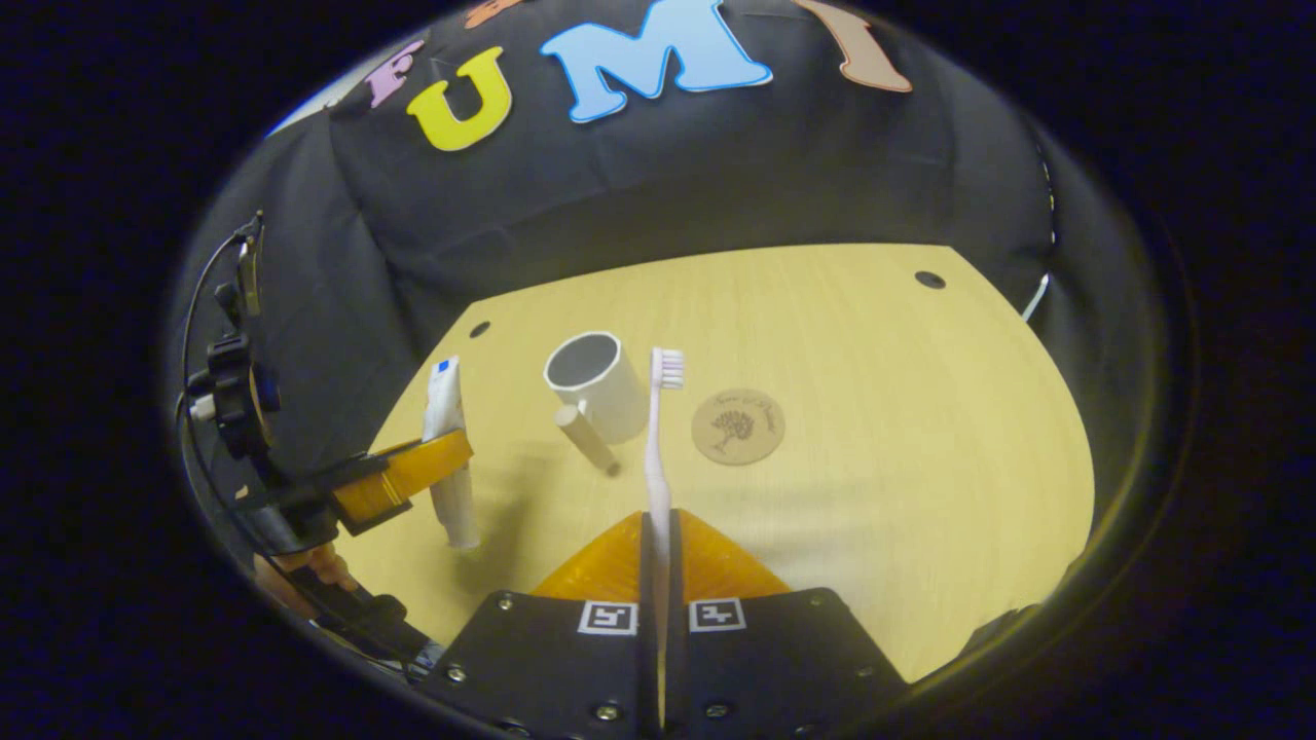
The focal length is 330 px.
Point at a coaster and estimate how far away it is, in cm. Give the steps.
Location: (737, 428)
Opposite edges: (692, 427), (783, 427)
Span in the image = 783 − 692 = 91 px
Physical span ≈ 8.8 cm
Depth = focal length × physical span ÷ span in the image = 330 × 8.8 ÷ 91 = 31.9 cm
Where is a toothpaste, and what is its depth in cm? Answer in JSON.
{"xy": [449, 491], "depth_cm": 19.5}
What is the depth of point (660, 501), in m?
0.139
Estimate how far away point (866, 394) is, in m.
0.292
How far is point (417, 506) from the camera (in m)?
0.309
